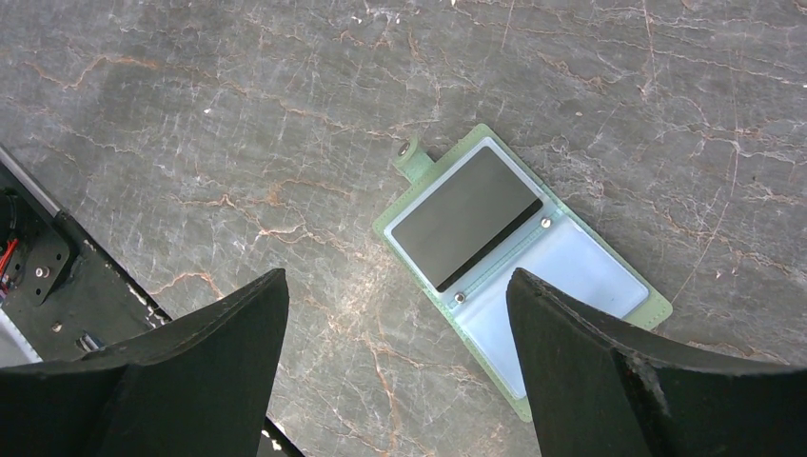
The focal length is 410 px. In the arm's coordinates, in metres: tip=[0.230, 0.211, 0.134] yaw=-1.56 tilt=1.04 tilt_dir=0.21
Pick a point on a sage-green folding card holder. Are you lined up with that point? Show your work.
Sage-green folding card holder: pixel (547, 243)
Where the gripper would land if lowered straight down: (456, 277)
Gap right in the image ≈ 0.055 m
Gap up in the image ≈ 0.020 m
Image right, in the arm's axes = (cos(yaw), sin(yaw)) = (cos(-1.56), sin(-1.56)) = (0.011, -1.000)
Image up, in the arm's axes = (-sin(yaw), cos(yaw)) = (1.000, 0.011)
Move = gap right × image right + gap up × image up = 0.055 × (0.011, -1.000) + 0.020 × (1.000, 0.011) = (0.021, -0.055) m
Goal = tip + move = (0.230, 0.211) + (0.021, -0.055) = (0.251, 0.156) m
Length of the move = √(0.021² + (-0.055)²) = 0.059 m
Lined up (within 0.02 m)? 0.059 ≥ 0.02, so no
